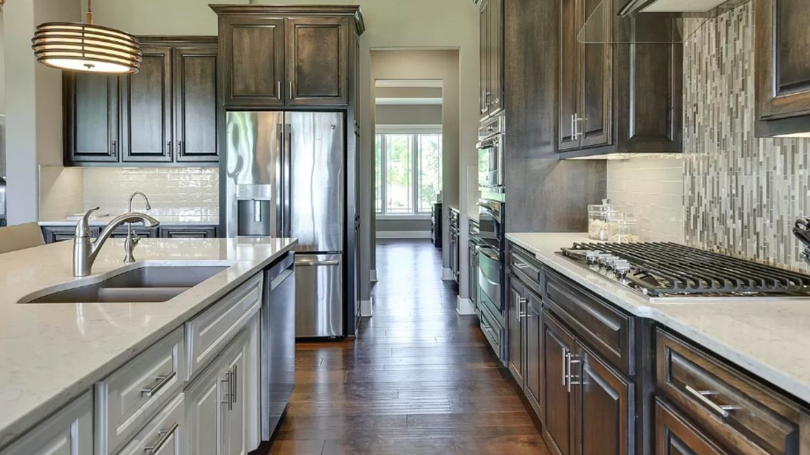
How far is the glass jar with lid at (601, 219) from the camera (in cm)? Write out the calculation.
Edges: (602, 199), (602, 240)
Real size ≈ 23.2 cm
Size in pixels = 240 - 199 = 41 px
Focal length ≈ 590 px
Depth = focal length * real size / size in pixels = 590 * 23.2 / 41 = 333.9 cm
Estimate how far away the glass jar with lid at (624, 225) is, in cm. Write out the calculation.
Edges: (607, 228), (640, 228)
Real size ≈ 17.4 cm
Size in pixels = 640 - 607 = 33 px
Depth = focal length * real size / size in pixels = 590 * 17.4 / 33 = 311.1 cm
